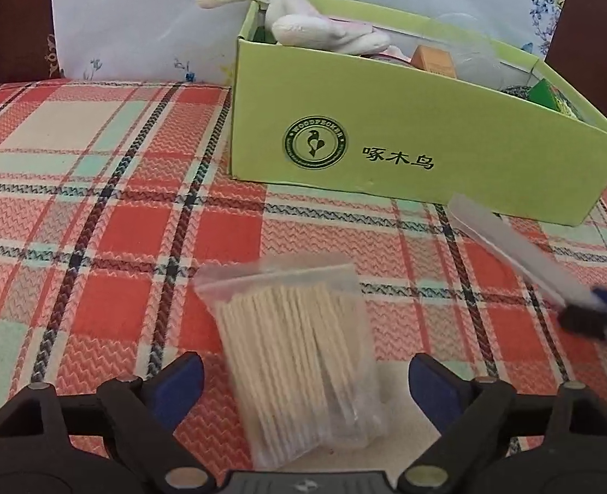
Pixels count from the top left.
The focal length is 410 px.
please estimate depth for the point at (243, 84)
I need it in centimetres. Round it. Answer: 19 centimetres
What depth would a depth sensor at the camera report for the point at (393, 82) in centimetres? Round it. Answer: 19 centimetres
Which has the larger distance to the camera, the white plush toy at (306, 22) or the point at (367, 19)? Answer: The point at (367, 19)
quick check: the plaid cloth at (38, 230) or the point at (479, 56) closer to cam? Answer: The plaid cloth at (38, 230)
